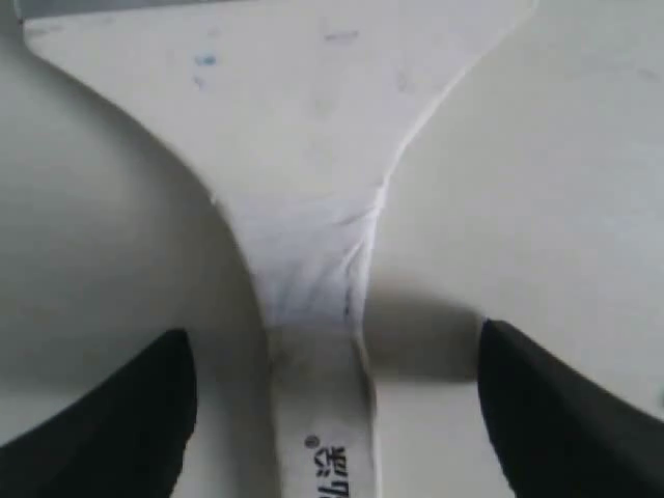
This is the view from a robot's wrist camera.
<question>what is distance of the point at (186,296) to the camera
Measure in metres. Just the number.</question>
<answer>0.117</answer>
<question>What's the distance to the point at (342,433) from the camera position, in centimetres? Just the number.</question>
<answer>11.6</answer>
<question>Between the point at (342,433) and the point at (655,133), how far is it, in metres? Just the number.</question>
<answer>0.095</answer>
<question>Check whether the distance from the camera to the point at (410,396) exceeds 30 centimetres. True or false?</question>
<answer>False</answer>
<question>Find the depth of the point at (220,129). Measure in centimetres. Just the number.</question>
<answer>9.7</answer>
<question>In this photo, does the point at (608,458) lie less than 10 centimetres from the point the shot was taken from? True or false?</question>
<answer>True</answer>
